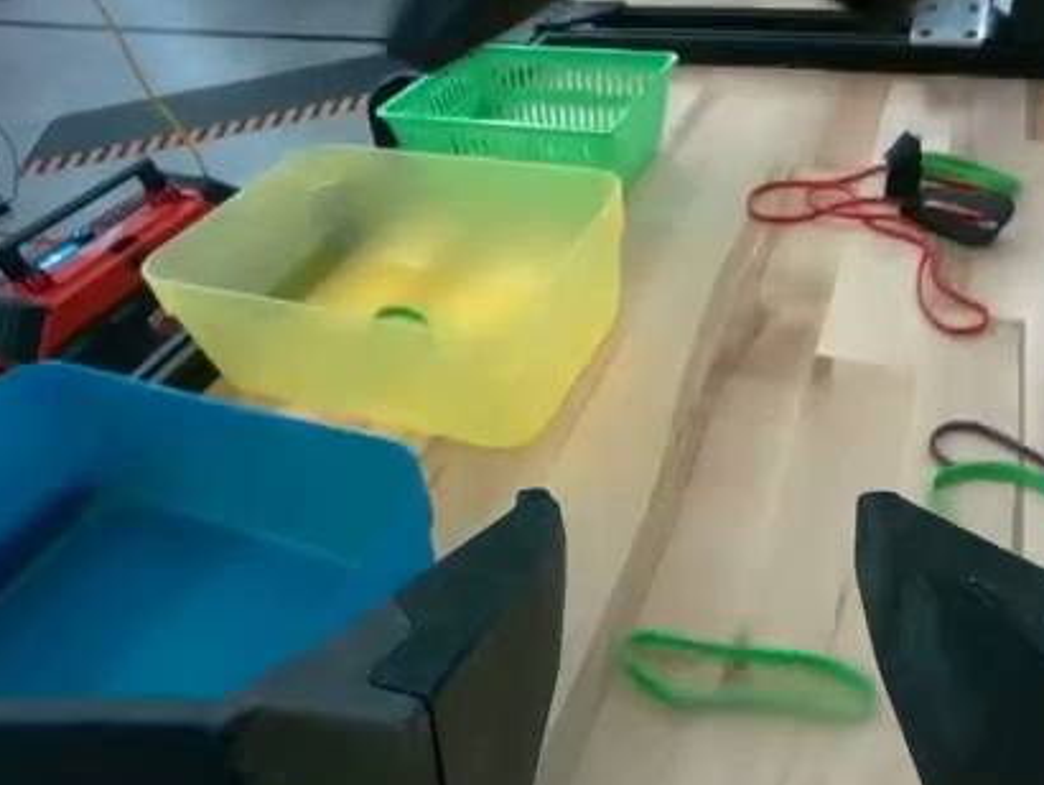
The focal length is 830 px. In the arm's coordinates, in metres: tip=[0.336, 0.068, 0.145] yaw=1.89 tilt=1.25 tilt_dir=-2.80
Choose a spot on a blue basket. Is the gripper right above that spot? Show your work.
Blue basket: pixel (126, 536)
Going straight down, the gripper lands: below the image
Offset right in the image ≈ -0.223 m
Offset up in the image ≈ 0.139 m
Image right, in the arm's axes = (cos(yaw), sin(yaw)) = (cos(1.89), sin(1.89)) = (-0.314, 0.949)
Image up, in the arm's axes = (-sin(yaw), cos(yaw)) = (-0.949, -0.314)
Move = offset right * image right + offset up * image up = -0.223 * (-0.314, 0.949) + 0.139 * (-0.949, -0.314) = (-0.062, -0.255) m
New position = tip + move = (0.336, 0.068) + (-0.062, -0.255) = (0.274, -0.187) m
Length of the move = sqrt((-0.062)^2 + (-0.255)^2) = 0.262 m
Lined up (within 0.02 m)? 0.262 >= 0.02, so no
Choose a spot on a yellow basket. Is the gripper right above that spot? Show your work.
Yellow basket: pixel (390, 289)
Going straight down, the gripper lands: below the image
Offset right in the image ≈ -0.152 m
Offset up in the image ≈ 0.297 m
Image right, in the arm's axes = (cos(yaw), sin(yaw)) = (cos(1.89), sin(1.89)) = (-0.314, 0.949)
Image up, in the arm's axes = (-sin(yaw), cos(yaw)) = (-0.949, -0.314)
Move = offset right * image right + offset up * image up = -0.152 * (-0.314, 0.949) + 0.297 * (-0.949, -0.314) = (-0.234, -0.238) m
New position = tip + move = (0.336, 0.068) + (-0.234, -0.238) = (0.102, -0.170) m
Length of the move = sqrt((-0.234)^2 + (-0.238)^2) = 0.334 m
Lined up (within 0.02 m)? 0.334 >= 0.02, so no
